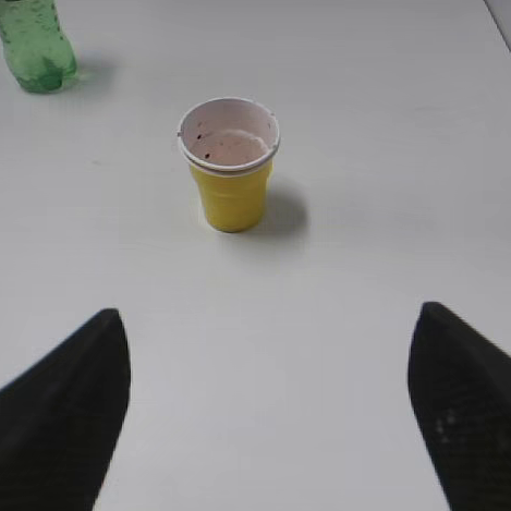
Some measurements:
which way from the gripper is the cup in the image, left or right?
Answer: Left.
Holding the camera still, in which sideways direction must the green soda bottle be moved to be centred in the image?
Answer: Right.
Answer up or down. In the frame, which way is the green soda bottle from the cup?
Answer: Up.
